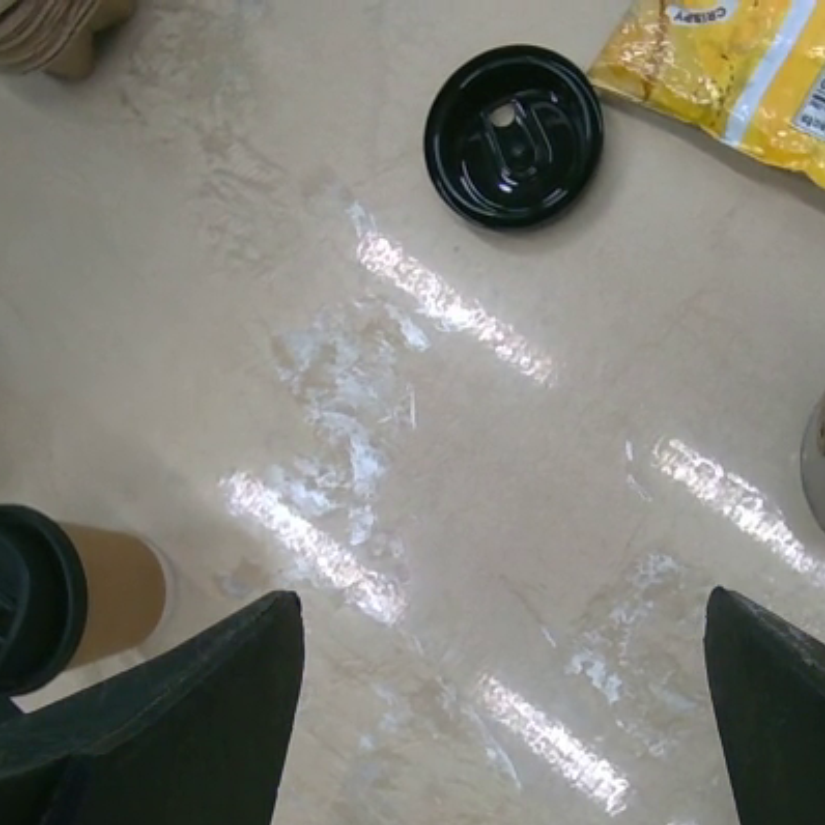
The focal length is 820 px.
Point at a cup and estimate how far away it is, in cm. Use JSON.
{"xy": [21, 595], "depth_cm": 35.0}
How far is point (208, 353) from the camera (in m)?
0.457
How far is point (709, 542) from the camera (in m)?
0.389
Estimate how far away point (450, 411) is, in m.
0.422
